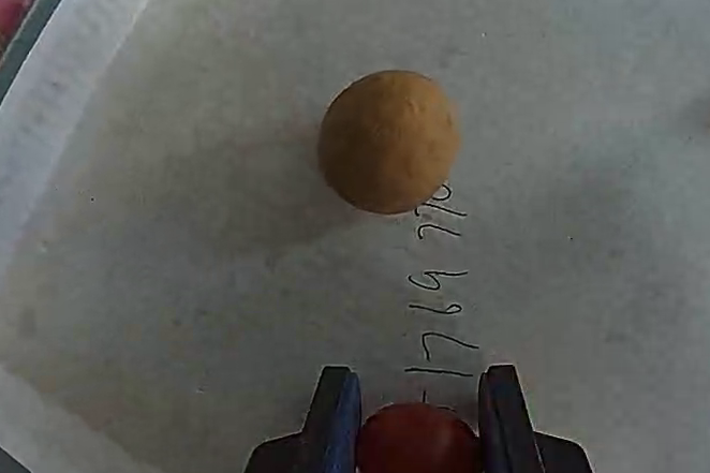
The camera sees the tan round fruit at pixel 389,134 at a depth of 11.4 centimeters.
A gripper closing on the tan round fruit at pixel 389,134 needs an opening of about 2.4 centimeters.
